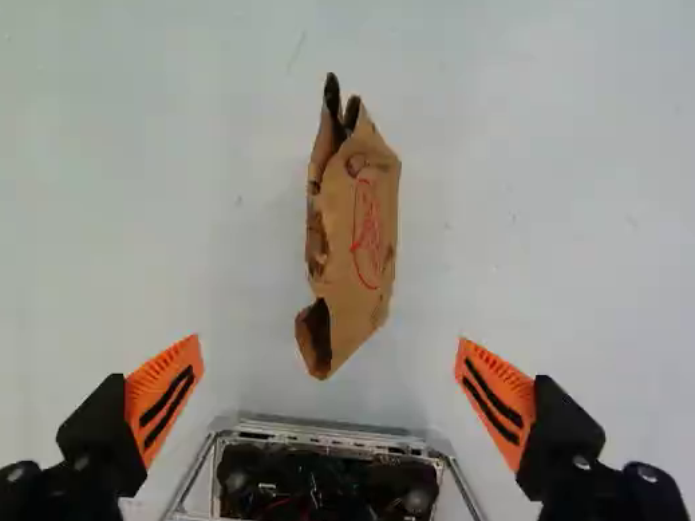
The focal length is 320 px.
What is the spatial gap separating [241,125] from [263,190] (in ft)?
0.46

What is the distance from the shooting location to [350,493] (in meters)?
0.65

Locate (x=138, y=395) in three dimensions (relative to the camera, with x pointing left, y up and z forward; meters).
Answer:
(0.073, -0.047, 0.105)

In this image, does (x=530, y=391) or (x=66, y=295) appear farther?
(x=66, y=295)

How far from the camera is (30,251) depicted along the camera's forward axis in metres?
0.69

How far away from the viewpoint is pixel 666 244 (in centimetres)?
76.6

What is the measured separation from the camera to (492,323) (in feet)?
2.53

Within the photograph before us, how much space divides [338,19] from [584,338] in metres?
0.90

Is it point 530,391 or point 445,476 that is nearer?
point 530,391

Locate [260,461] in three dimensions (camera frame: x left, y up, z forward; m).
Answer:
(0.186, -0.429, 0.645)

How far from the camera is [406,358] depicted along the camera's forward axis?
770mm

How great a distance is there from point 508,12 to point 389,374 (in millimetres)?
813

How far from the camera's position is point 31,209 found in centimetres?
67.5

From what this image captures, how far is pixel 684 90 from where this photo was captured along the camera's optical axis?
72.0 cm

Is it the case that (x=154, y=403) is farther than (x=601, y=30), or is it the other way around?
(x=601, y=30)

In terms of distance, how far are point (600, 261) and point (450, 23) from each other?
61.6cm

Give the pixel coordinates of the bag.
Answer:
(366,231)

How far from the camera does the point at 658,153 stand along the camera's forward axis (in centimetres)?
73.7
